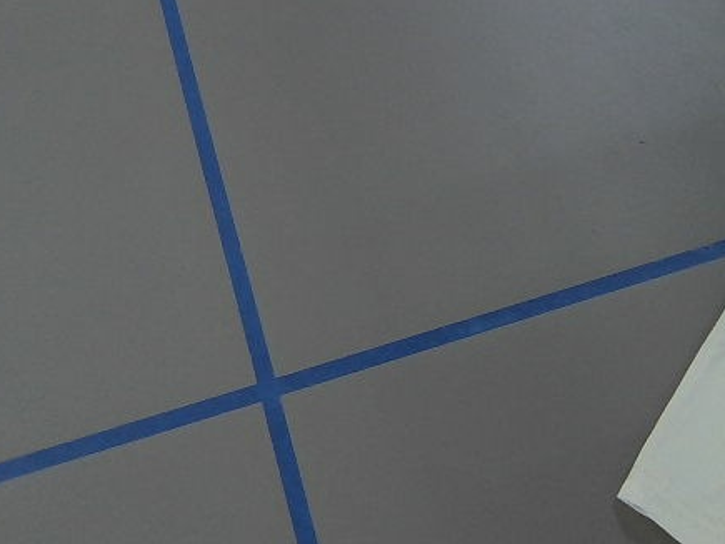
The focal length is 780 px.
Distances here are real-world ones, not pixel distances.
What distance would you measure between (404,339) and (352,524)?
0.101 metres

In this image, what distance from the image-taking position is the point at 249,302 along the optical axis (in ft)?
1.451

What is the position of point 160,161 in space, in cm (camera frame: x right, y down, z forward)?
(-12.1, -6.7, 47.4)

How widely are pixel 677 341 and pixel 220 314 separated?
0.258 metres

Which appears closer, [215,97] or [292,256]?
[292,256]

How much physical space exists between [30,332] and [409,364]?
0.686 feet

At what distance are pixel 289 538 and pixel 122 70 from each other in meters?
0.302

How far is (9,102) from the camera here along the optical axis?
0.489 meters

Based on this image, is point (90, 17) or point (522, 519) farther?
point (90, 17)

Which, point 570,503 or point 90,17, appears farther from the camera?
point 90,17

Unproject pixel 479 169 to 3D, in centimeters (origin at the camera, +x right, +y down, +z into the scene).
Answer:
(7.1, -6.3, 46.9)

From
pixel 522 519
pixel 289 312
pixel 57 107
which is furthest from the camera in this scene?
pixel 57 107

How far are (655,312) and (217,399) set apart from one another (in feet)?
0.820

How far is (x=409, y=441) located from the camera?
0.414 meters

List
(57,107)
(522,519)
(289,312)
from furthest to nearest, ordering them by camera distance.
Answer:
1. (57,107)
2. (289,312)
3. (522,519)

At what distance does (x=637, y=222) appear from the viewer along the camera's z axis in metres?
0.455

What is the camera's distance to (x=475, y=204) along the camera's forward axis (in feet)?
1.513

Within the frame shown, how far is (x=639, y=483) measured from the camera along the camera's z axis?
40.1 cm

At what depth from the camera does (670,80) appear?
48.8 cm

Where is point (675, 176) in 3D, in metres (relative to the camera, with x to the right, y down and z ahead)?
(0.192, -0.059, 0.466)

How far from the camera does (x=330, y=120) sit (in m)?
0.482

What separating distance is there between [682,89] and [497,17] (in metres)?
0.129

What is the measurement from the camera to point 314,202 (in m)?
0.463
